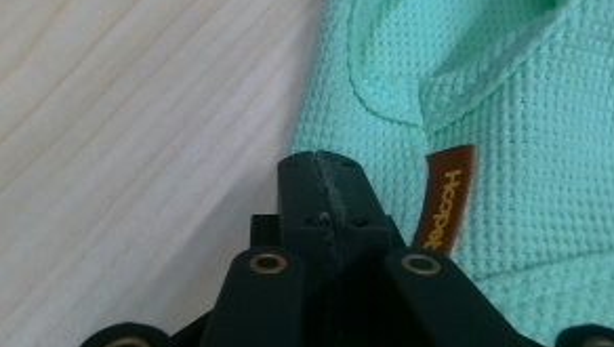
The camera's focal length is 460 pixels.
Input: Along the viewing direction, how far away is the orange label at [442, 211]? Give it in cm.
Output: 10
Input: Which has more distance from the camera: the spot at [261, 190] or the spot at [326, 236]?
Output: spot at [261, 190]
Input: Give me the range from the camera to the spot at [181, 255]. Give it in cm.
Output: 11
